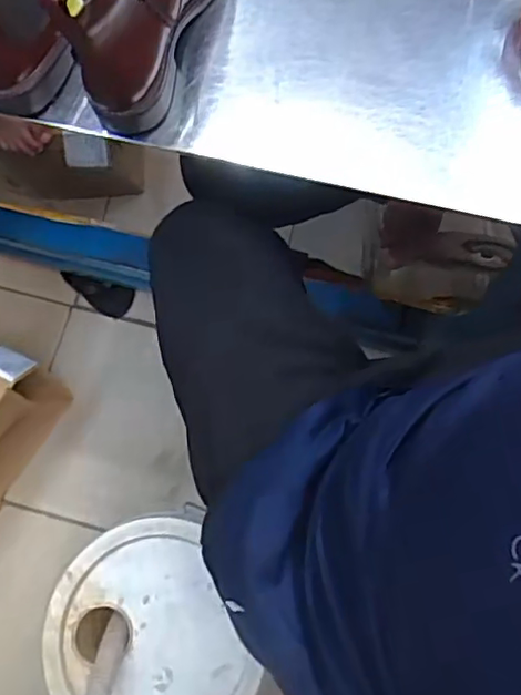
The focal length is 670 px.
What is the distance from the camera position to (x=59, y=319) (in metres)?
1.419

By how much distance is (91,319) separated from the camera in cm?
136.7

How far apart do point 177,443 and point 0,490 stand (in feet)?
1.096

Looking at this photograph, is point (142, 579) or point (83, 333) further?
point (83, 333)

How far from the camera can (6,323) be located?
141.7cm

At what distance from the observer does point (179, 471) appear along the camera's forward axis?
4.363 feet

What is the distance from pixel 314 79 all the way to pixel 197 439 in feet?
1.181

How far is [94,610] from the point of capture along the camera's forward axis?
0.949 meters

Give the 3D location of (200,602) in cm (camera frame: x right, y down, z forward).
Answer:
(-8.0, 34.3, 93.7)

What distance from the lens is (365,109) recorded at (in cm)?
63.1

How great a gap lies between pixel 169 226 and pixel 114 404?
28.50 inches

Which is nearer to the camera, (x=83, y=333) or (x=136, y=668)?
(x=136, y=668)

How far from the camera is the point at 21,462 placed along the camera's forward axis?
131.1cm

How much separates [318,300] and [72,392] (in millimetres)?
815

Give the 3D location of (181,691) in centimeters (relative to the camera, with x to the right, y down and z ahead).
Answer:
(-10.2, 44.5, 91.4)

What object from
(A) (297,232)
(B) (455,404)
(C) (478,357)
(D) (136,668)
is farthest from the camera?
(D) (136,668)

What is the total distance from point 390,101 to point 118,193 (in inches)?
41.51

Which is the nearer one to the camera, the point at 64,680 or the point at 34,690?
the point at 64,680

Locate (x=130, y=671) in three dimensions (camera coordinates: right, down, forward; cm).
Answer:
(-17.0, 42.4, 92.7)

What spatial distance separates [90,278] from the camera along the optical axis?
1318 millimetres

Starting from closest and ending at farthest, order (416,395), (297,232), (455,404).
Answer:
(455,404) → (416,395) → (297,232)

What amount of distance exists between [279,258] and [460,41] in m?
0.284

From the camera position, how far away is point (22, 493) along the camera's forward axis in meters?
1.306
